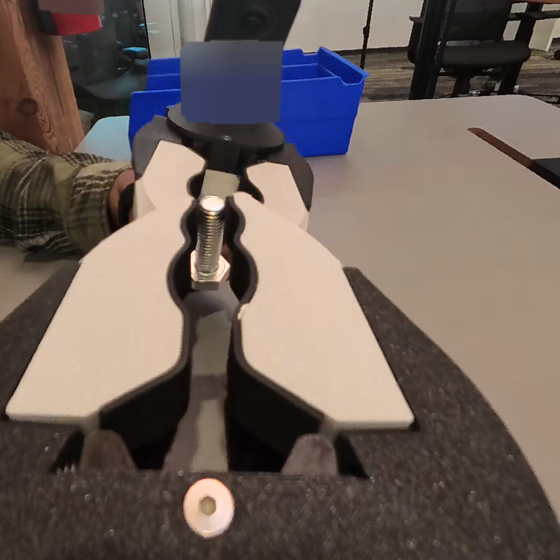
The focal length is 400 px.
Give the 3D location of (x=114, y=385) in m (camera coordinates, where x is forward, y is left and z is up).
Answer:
(0.066, 0.028, -0.017)

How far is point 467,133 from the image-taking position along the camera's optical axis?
60.6 centimetres

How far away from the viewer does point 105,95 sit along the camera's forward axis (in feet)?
6.70

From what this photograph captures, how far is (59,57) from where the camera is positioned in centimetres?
70.6

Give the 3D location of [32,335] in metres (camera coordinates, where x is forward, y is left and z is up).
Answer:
(0.071, 0.047, -0.010)

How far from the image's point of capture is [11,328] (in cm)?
7.1

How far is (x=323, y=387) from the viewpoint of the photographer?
0.07 m

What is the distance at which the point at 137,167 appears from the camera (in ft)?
0.58

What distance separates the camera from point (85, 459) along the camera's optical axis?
2.24 inches

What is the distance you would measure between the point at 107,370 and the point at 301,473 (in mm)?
35

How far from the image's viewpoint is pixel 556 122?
0.64 metres

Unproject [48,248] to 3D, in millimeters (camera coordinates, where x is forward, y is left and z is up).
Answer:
(344, 218, 29)

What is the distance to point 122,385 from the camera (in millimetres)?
67
